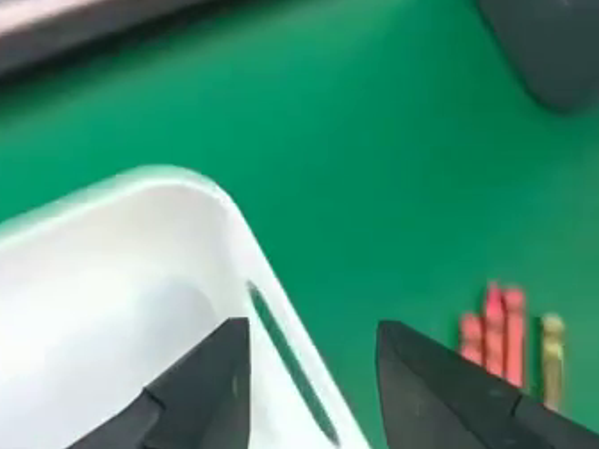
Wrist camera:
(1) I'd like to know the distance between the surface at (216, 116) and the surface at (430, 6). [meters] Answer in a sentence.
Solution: The segment joining the surface at (216, 116) and the surface at (430, 6) has a length of 0.141 meters.
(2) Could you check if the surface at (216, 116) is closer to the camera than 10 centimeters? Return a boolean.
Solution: False
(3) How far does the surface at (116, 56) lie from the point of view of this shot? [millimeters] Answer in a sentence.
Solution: The camera sees the surface at (116, 56) at a depth of 275 millimeters.
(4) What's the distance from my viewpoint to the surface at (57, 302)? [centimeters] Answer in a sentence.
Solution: The camera is separated from the surface at (57, 302) by 22.2 centimeters.
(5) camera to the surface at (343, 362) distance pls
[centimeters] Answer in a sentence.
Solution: The range from the camera to the surface at (343, 362) is 24.7 centimeters.
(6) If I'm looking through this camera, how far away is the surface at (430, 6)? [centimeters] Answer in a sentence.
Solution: The surface at (430, 6) is at a depth of 32.8 centimeters.
